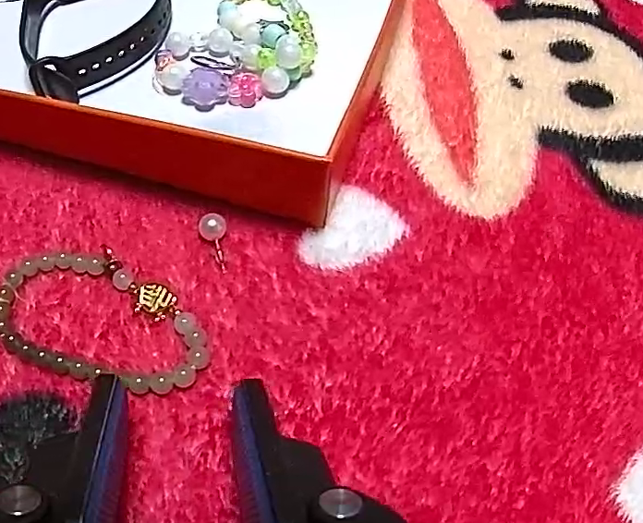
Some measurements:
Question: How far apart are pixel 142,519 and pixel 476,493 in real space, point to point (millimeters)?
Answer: Approx. 77 millimeters

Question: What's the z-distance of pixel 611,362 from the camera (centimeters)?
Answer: Approx. 14.0 centimeters

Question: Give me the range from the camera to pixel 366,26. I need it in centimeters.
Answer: Approx. 22.1 centimeters

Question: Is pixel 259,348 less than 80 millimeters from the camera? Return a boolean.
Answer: False

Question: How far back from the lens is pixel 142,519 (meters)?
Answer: Approx. 0.116 meters

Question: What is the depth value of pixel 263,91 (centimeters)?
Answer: Approx. 19.6 centimeters

